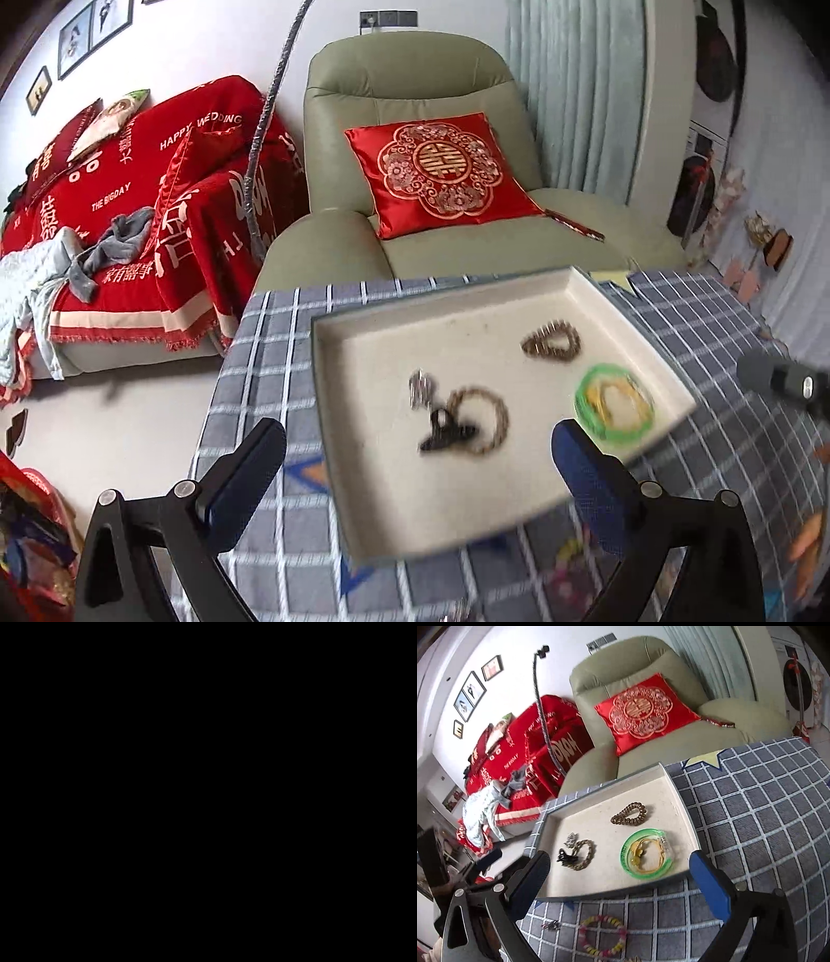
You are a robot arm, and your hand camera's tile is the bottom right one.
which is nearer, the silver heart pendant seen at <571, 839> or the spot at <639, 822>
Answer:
The spot at <639, 822> is in front.
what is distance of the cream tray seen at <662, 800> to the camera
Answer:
27.9 cm or so.
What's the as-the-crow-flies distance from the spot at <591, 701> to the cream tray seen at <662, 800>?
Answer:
Straight line: 87.6 cm.
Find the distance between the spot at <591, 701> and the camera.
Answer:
Somewhere near 88.3 cm.
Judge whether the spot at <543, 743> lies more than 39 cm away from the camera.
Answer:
Yes.
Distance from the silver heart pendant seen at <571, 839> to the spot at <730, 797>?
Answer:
Best guess: 29.8 cm.
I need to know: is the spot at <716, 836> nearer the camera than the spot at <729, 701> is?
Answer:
Yes.
